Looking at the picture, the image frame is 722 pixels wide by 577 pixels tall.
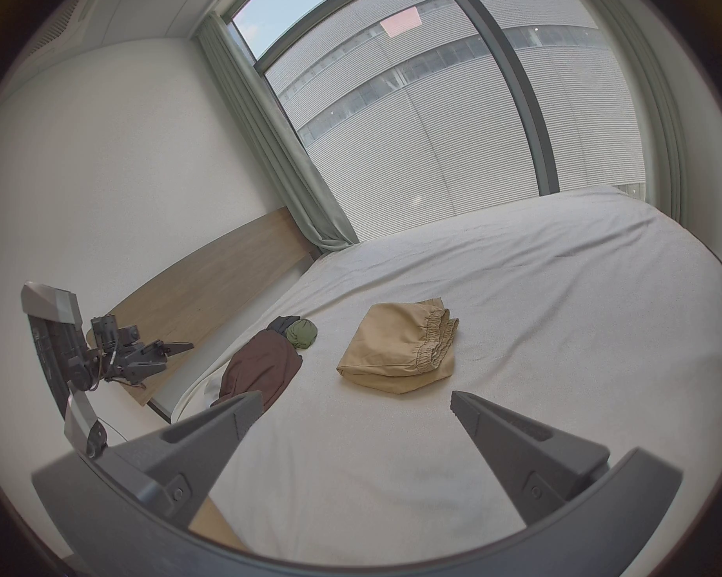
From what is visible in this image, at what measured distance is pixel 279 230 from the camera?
4.325ft

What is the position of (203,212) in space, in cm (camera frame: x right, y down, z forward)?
(-91.0, -44.8, 94.8)

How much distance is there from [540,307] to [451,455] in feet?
1.122

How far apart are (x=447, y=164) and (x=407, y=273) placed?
33.16 inches

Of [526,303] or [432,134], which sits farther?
[432,134]

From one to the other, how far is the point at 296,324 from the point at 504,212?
107.8 cm

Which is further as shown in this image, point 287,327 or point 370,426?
point 287,327

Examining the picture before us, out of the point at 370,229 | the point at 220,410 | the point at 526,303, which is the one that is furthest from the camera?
the point at 370,229

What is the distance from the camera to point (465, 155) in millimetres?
997

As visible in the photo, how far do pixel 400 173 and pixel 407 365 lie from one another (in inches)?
48.49

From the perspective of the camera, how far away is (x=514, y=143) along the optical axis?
84.0 cm

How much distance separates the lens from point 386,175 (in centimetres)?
122.7

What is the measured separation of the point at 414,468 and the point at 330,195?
1.471 m

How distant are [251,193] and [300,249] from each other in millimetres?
537

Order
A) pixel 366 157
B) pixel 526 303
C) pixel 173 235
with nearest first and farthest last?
1. pixel 526 303
2. pixel 173 235
3. pixel 366 157

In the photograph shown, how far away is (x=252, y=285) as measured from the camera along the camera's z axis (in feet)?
3.593

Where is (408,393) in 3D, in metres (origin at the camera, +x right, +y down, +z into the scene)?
(0.089, 0.194, 0.344)

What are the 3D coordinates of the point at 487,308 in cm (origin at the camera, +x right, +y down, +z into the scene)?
(29.2, 4.5, 42.1)

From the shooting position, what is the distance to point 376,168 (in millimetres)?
1220

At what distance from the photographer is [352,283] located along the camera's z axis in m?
0.867

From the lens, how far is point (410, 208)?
129.3 centimetres

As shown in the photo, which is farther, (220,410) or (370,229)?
(370,229)

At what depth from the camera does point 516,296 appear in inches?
15.92
